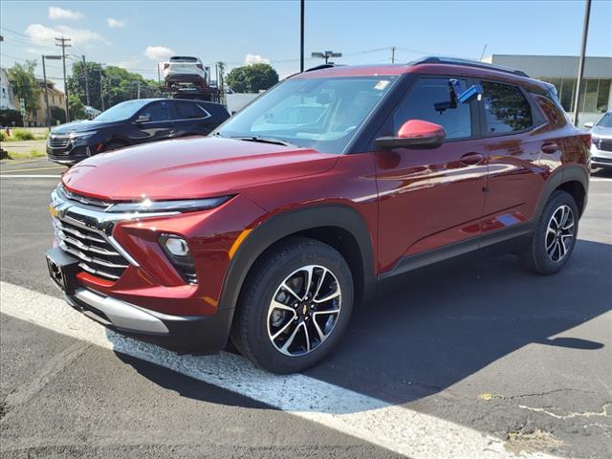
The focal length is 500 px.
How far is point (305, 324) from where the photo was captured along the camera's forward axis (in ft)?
9.86

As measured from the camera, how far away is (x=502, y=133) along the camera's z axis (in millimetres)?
4059

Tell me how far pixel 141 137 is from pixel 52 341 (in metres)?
8.64

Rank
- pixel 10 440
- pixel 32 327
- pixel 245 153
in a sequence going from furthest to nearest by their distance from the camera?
pixel 32 327, pixel 245 153, pixel 10 440

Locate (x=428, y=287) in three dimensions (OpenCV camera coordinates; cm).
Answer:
(110, 52, 452)

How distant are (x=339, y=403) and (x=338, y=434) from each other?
0.87 ft

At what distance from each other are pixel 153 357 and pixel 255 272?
1.06 metres

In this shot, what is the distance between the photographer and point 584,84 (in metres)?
35.2

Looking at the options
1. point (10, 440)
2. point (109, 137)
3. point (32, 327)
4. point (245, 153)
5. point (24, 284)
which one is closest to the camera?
point (10, 440)

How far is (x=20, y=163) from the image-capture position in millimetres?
16656

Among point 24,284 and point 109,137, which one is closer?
point 24,284

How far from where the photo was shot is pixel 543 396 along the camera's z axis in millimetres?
2816

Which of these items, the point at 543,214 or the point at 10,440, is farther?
the point at 543,214

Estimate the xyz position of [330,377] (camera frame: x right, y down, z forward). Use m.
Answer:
(0.15, 0.88, 3.00)

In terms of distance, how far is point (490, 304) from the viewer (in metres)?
4.14

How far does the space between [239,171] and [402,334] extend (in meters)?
1.73

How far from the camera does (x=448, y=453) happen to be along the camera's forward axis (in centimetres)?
234

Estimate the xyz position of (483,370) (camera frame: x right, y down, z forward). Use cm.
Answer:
(108, 86, 308)

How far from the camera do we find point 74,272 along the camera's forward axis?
109 inches

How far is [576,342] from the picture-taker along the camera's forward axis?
3486 mm

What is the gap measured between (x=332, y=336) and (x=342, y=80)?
6.14ft

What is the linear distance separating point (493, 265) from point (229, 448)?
146 inches

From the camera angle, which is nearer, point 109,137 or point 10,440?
point 10,440
